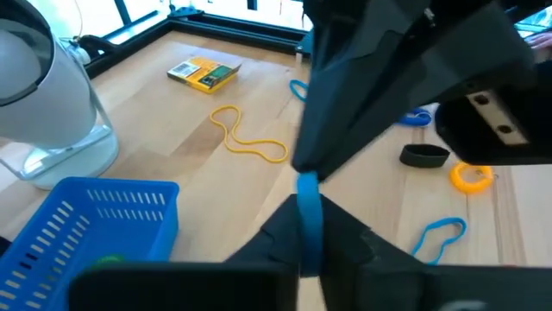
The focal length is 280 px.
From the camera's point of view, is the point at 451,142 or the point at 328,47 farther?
the point at 451,142

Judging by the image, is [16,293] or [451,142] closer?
[451,142]

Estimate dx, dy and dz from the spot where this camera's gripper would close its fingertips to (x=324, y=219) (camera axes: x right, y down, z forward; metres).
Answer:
(0.004, -0.001, -0.027)

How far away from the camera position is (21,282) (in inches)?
8.53

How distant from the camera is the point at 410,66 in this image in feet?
0.295

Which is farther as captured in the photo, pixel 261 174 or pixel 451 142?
pixel 261 174

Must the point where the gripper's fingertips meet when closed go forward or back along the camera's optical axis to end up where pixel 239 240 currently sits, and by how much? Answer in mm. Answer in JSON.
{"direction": "forward", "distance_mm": 169}

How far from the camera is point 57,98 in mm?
249

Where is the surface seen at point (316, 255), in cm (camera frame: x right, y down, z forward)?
(1.1, 2.9, 8.3)

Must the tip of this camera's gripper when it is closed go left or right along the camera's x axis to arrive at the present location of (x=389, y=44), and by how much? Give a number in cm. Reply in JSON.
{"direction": "right", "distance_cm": 2.5}

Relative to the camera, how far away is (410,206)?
0.308 meters

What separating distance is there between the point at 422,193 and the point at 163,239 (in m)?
0.276

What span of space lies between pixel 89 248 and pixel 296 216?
273mm

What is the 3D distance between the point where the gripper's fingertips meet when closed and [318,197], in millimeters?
26

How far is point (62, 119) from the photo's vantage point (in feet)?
0.920

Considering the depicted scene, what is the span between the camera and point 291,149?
367 mm

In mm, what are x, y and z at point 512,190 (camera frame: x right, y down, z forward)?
(274, 38, 323)

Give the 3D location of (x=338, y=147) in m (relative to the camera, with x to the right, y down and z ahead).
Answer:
(0.019, -0.003, 0.087)

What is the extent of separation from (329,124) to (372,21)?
3.4 cm

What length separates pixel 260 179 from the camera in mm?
333

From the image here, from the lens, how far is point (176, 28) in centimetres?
61.5

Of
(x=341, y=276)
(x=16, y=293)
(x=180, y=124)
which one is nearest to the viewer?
(x=341, y=276)

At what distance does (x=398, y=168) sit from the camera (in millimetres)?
345

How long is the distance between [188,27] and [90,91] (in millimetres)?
354

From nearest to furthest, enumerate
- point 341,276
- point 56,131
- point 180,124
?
point 341,276
point 56,131
point 180,124

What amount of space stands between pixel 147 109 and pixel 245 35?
263 mm

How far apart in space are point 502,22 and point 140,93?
0.473 metres
